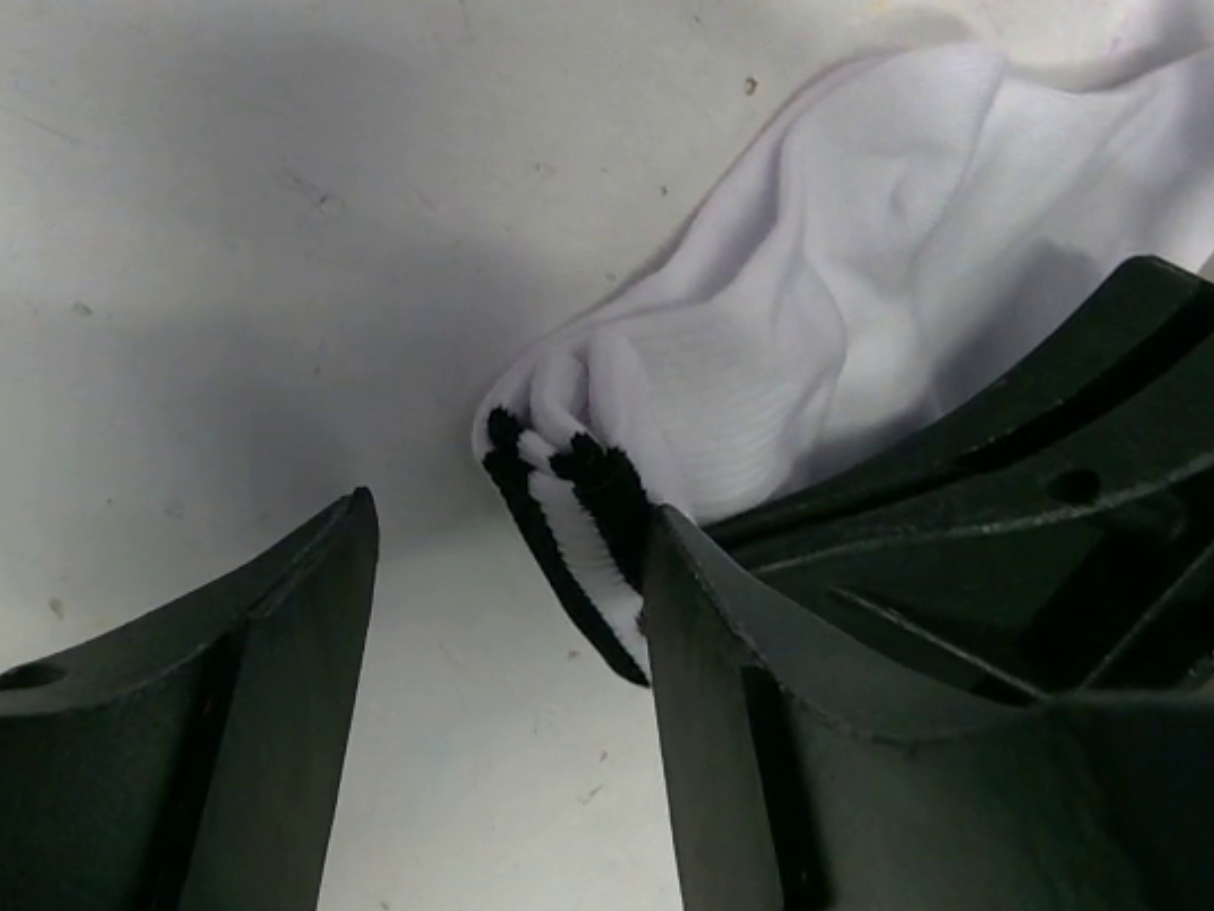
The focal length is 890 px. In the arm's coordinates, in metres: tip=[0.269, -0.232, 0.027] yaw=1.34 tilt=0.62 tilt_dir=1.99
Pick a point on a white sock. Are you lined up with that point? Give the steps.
White sock: pixel (932, 205)
Going straight down, the gripper lands at: (464, 468)
Error right in the picture ≈ 0.100 m
Error up in the picture ≈ 0.039 m
Picture right, in the arm's axes = (cos(yaw), sin(yaw)) = (cos(1.34), sin(1.34)) = (0.229, 0.973)
Picture up, in the arm's axes = (-sin(yaw), cos(yaw)) = (-0.973, 0.229)
Move = error right * picture right + error up * picture up = 0.100 * (0.229, 0.973) + 0.039 * (-0.973, 0.229) = (-0.015, 0.106) m
New position = tip + move = (0.269, -0.232) + (-0.015, 0.106) = (0.254, -0.126) m
Length of the move = sqrt((-0.015)^2 + 0.106^2) = 0.107 m
Lined up (within 0.02 m)? 0.107 >= 0.02, so no
